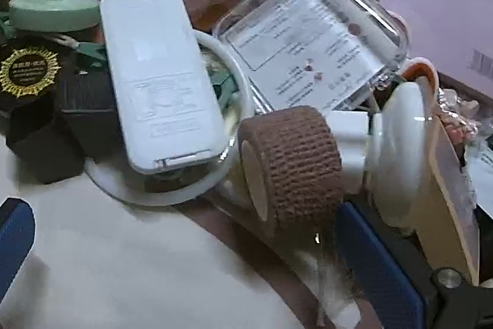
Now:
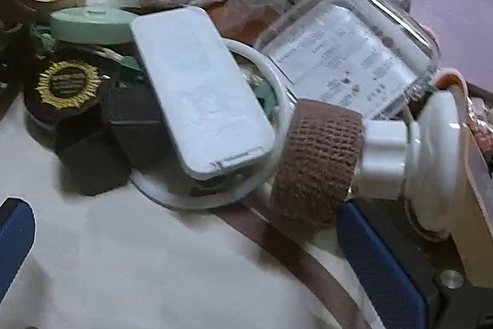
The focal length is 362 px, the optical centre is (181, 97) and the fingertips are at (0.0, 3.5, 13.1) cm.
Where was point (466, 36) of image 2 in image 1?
[439, 26]
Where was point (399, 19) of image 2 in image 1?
[367, 5]
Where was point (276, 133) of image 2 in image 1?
[234, 123]
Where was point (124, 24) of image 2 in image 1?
[83, 10]
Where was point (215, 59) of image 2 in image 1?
[172, 46]
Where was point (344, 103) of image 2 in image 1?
[305, 92]
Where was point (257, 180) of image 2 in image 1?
[216, 177]
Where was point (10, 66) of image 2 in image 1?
out of view
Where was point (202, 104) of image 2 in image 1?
[156, 96]
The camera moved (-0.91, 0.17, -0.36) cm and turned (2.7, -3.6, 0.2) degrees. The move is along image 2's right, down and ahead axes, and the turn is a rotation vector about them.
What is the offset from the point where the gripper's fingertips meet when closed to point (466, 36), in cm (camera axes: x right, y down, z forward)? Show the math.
Match in image 1: (439, 26)
Lens distortion: too large to triangulate
Estimated depth ≈ 14.8 cm
Right of the camera ≈ 15.4 cm
Down from the camera ≈ -3.3 cm
From the fingertips = (right, down, depth) − fingertips = (15.4, -3.3, 14.8) − (0.0, 3.5, 13.1) = (15.4, -6.8, 1.7) cm
Is that point where the fingertips would close? no
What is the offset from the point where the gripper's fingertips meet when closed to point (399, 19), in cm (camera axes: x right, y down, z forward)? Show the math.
Match in image 1: (367, 5)
Lens distortion: too large to triangulate
Estimated depth ≈ 15.0 cm
Right of the camera ≈ 10.7 cm
Down from the camera ≈ -3.8 cm
From the fingertips = (right, down, depth) − fingertips = (10.7, -3.8, 15.0) − (0.0, 3.5, 13.1) = (10.7, -7.3, 1.9) cm
Is that point where the fingertips would close? no
